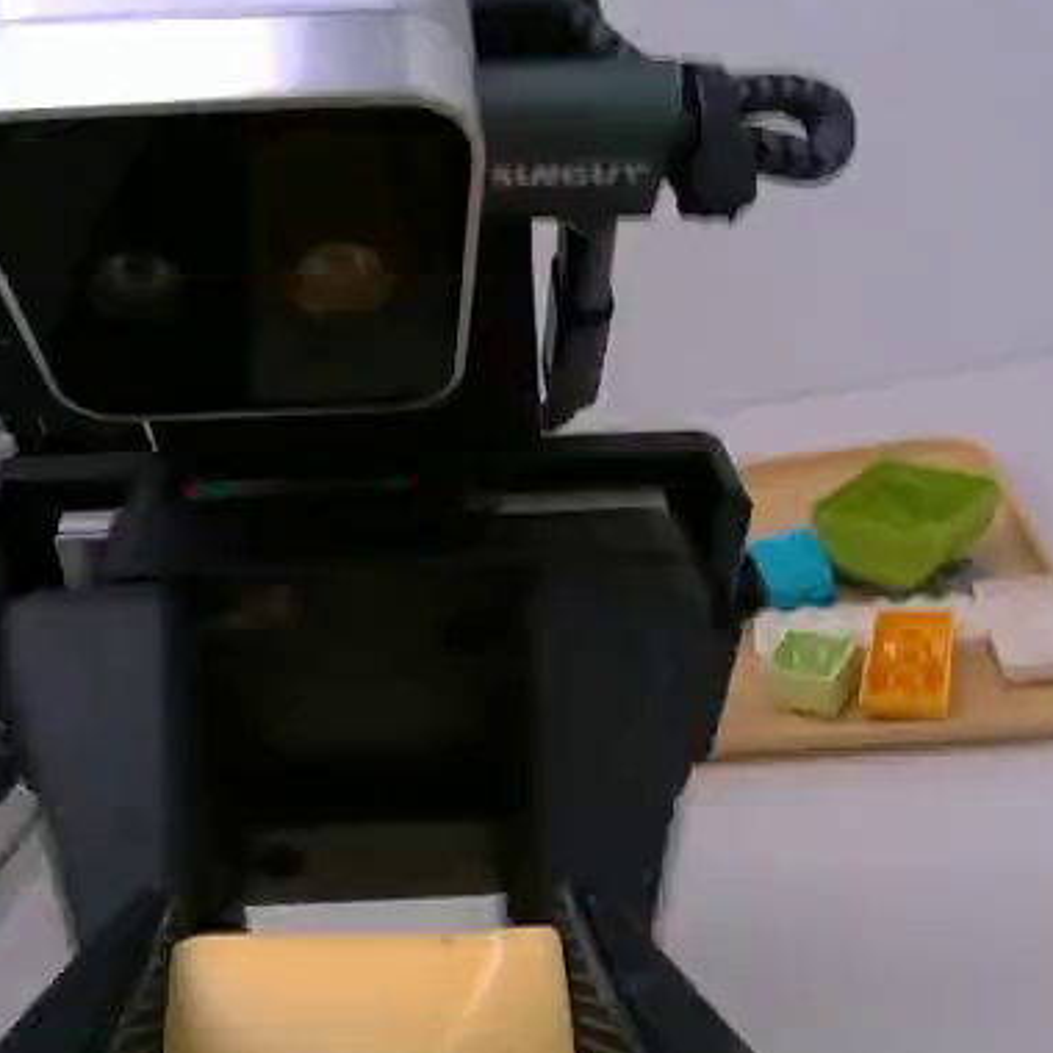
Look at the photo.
Is the pale green block at (813,666) wider than what fits between fingers that open to 2.3 centimetres? Write 1 for yes and 0 for no.
1
Camera directions only: what left/right, up/down and forward/back move takes the pale green block at (813,666) to the orange block at (907,680)? [cm] Count right and up and forward as positive.
(3.1, -0.4, -1.8)
